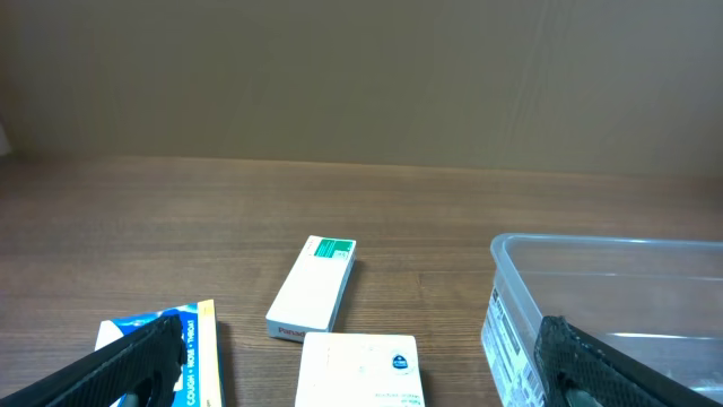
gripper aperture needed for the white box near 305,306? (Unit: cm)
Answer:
approximately 5.3 cm
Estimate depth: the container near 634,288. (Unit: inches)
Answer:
approximately 11.7 in
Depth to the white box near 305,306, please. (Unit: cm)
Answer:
approximately 30.0 cm
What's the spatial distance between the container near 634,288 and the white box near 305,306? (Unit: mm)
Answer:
approximately 269 mm
